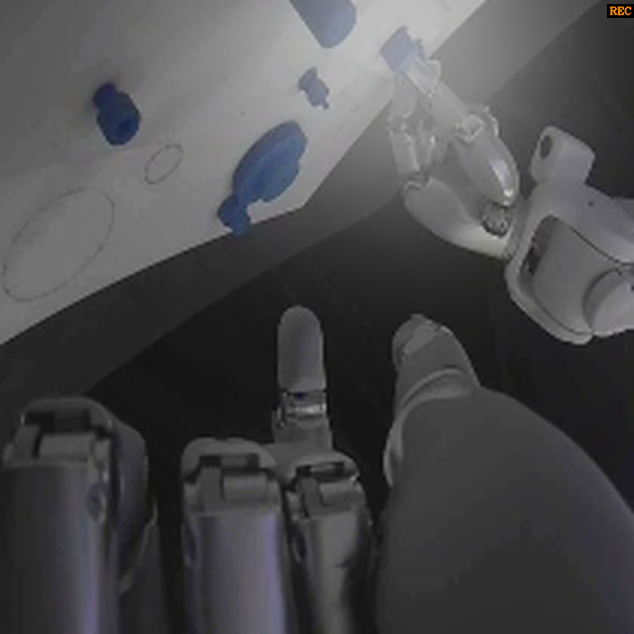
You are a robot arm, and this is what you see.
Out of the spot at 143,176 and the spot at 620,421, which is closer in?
The spot at 143,176
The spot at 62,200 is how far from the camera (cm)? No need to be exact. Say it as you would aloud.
Seventeen centimetres
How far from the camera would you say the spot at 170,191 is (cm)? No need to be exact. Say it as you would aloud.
Twenty-four centimetres
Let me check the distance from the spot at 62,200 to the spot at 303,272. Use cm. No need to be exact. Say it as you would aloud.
Seventy centimetres
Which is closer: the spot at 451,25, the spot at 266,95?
The spot at 266,95
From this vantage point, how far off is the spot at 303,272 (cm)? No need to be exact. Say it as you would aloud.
Eighty-six centimetres
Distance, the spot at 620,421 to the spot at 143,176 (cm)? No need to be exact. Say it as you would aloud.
One hundred twenty-five centimetres
